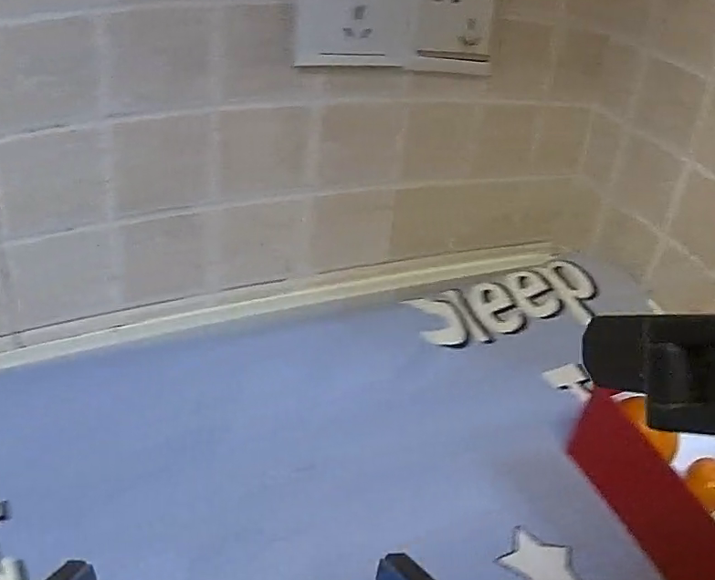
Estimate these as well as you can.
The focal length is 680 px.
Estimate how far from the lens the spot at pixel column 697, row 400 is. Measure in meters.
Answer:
Roughly 0.102 meters.
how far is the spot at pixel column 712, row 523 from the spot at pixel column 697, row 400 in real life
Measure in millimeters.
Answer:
Roughly 304 millimeters.
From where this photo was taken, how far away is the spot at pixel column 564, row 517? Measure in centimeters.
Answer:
Roughly 40.9 centimeters.
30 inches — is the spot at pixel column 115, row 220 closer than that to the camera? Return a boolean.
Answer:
True
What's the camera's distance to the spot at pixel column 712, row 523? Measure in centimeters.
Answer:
Roughly 34.0 centimeters.
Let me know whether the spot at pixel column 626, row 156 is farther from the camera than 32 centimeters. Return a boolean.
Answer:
True
